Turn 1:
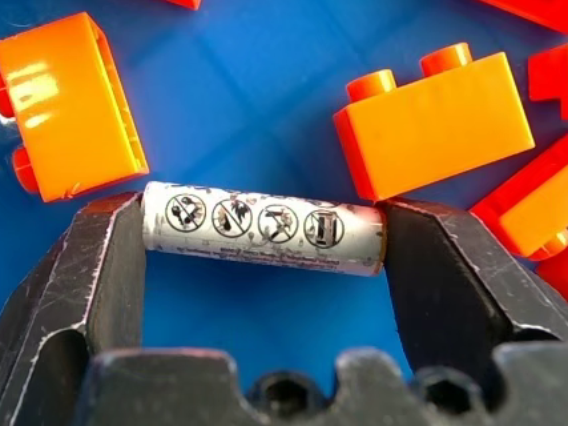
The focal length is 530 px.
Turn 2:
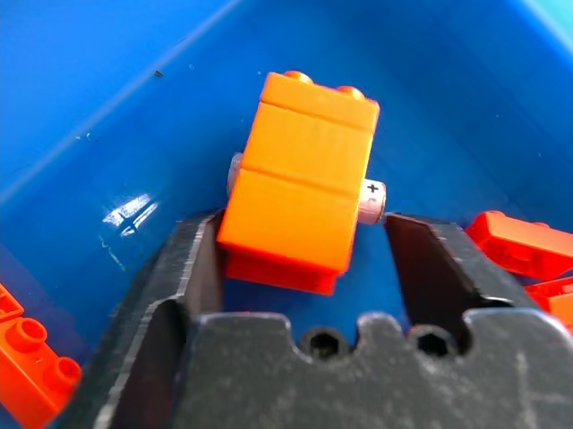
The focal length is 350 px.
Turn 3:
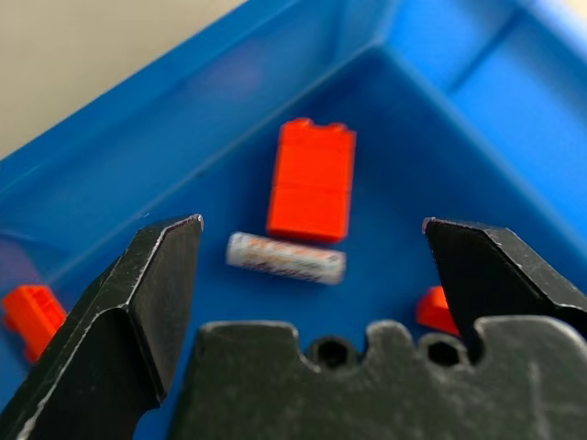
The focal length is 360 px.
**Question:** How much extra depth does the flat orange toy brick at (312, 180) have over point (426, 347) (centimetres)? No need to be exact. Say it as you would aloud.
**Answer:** Eleven centimetres.

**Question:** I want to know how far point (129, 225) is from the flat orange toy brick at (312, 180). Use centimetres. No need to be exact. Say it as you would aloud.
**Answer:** Nine centimetres.

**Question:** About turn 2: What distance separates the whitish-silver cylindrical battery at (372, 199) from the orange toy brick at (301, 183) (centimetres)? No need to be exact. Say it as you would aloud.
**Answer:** Three centimetres.

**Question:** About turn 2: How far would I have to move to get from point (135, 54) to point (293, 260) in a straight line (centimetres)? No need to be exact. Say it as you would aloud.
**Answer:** Nine centimetres.

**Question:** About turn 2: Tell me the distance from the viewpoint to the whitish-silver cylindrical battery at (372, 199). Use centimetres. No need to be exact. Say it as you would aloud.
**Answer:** Eleven centimetres.

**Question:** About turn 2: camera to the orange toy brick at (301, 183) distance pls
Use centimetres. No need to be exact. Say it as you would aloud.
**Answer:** Nine centimetres.

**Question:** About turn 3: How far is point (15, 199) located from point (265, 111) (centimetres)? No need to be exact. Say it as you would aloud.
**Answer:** Twelve centimetres.

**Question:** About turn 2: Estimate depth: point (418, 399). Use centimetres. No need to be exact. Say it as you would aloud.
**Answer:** Five centimetres.

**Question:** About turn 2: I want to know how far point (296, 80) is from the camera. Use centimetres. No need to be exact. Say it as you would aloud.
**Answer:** Ten centimetres.

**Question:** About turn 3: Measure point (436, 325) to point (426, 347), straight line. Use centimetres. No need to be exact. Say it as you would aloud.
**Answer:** Twelve centimetres.

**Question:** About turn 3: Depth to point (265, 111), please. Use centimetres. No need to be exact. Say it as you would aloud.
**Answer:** Nineteen centimetres.

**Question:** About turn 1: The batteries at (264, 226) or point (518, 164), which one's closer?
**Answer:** The batteries at (264, 226).

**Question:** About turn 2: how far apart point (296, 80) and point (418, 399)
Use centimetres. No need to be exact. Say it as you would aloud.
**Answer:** Eight centimetres.

